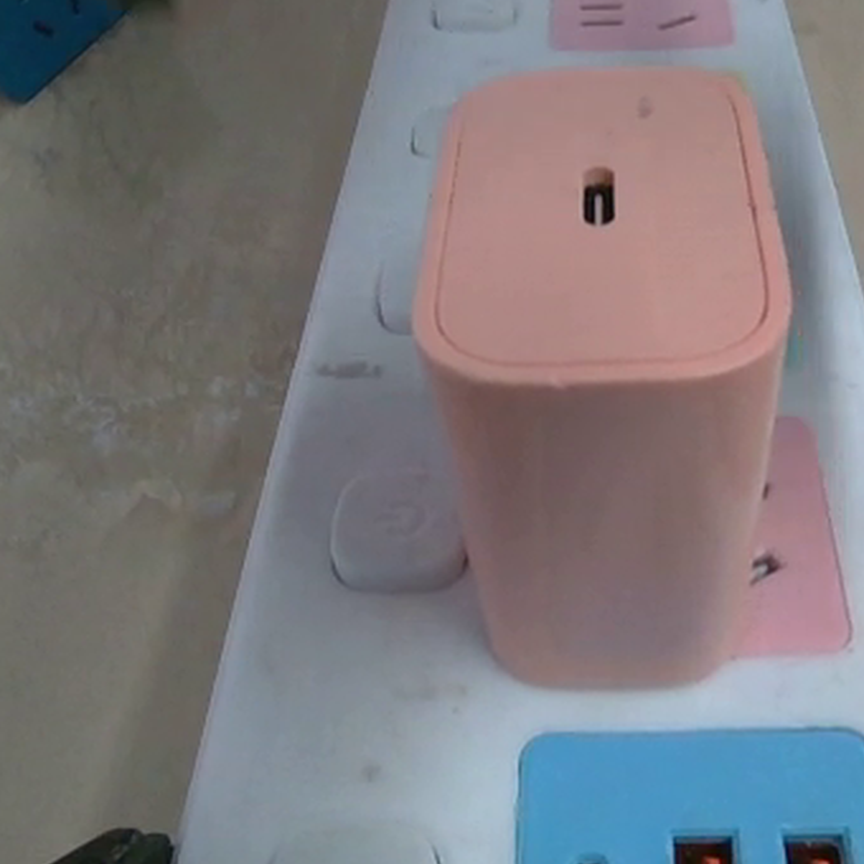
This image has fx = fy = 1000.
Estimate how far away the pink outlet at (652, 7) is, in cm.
18.0
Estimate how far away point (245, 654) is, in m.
0.102
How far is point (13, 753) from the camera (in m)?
0.227
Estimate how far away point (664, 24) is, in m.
0.176
